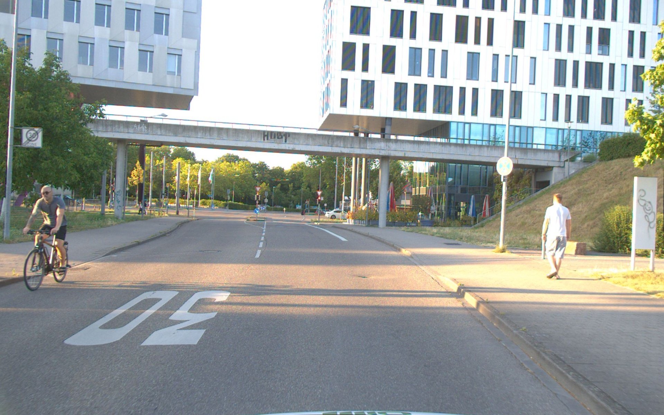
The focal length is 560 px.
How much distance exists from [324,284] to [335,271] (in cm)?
210

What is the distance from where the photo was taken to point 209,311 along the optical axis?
814 cm

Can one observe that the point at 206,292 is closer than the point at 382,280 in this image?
Yes

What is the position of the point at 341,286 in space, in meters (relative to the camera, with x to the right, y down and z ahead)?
(0.08, 1.53, 10.84)

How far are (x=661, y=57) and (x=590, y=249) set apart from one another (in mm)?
10464

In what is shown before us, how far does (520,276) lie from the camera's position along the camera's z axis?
12.3m

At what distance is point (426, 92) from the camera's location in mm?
56440

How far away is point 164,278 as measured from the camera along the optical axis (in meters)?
11.6

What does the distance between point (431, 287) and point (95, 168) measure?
27186mm

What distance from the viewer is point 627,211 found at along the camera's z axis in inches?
1214

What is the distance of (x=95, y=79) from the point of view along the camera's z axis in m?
53.9

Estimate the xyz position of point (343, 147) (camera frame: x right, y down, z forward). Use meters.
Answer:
(0.52, -4.21, 43.86)

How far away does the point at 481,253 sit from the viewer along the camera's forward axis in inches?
720

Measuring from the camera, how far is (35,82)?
24.3m

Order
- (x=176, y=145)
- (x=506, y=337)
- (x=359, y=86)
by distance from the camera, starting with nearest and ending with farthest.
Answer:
1. (x=506, y=337)
2. (x=176, y=145)
3. (x=359, y=86)

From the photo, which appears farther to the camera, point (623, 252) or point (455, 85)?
point (455, 85)

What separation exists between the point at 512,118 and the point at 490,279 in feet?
163

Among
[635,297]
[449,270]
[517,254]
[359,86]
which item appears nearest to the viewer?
[635,297]

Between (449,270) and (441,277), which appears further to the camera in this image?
(449,270)

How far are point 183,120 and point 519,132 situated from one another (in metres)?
34.2

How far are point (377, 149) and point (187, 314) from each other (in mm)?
37237

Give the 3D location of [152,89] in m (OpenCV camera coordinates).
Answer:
(-18.44, -10.90, 55.71)

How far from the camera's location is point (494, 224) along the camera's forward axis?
39.7m
